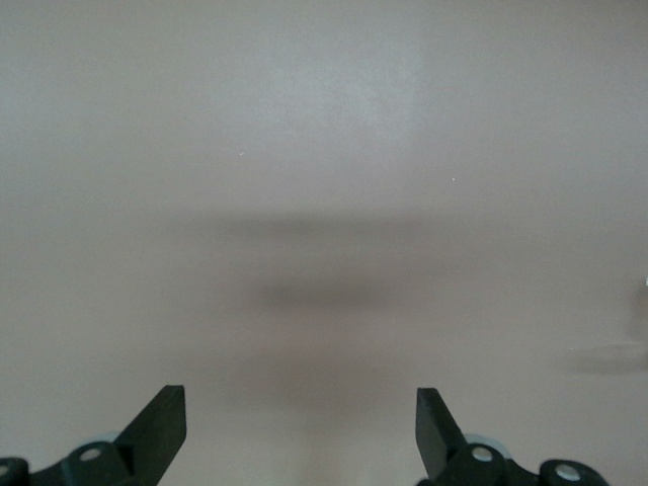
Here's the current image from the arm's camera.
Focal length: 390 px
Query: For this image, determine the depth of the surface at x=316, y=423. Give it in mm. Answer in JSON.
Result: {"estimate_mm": 611}
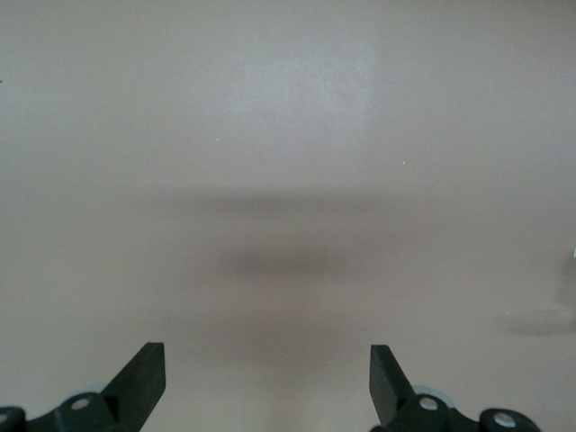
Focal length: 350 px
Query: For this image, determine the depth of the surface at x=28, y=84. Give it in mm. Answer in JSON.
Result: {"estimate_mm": 492}
